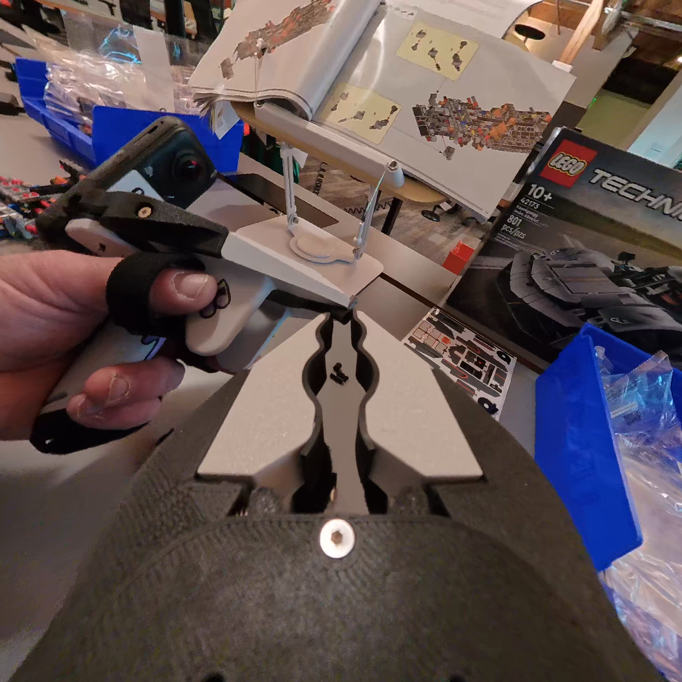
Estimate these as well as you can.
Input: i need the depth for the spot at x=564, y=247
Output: Approximately 381 mm
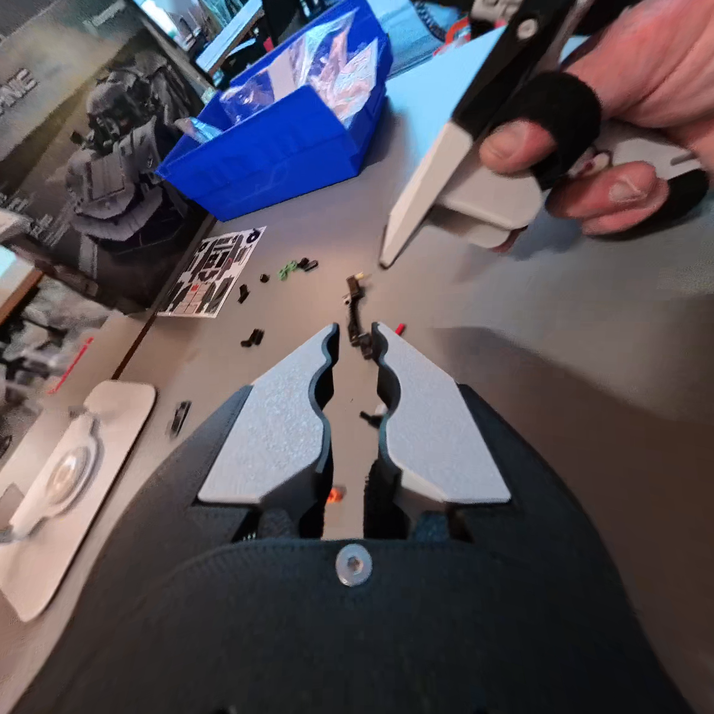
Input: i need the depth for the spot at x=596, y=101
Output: Approximately 118 mm
